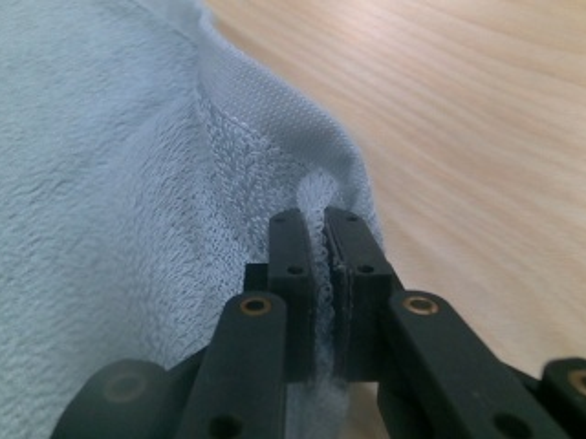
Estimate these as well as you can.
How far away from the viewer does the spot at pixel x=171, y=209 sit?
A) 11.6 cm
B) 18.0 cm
A)
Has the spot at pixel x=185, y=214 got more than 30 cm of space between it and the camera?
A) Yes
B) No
B)
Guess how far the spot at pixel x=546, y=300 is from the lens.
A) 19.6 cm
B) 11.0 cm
B)
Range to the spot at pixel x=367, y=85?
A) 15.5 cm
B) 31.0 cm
A)
